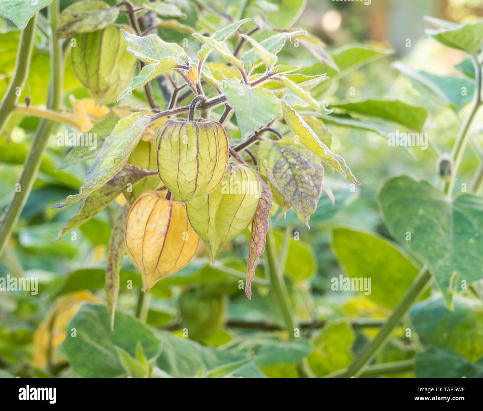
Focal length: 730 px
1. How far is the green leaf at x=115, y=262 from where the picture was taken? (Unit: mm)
329 millimeters or so.
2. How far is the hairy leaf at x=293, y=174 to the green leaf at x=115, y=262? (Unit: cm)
Somewhere around 9.4 centimeters.
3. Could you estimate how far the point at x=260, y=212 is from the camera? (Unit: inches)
The depth is 11.6 inches.
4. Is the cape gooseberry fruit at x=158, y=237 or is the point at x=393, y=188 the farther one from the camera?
I think the point at x=393, y=188.
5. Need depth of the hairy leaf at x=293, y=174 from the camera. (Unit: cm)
Estimated at 29.4 centimeters.
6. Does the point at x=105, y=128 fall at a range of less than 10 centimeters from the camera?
No
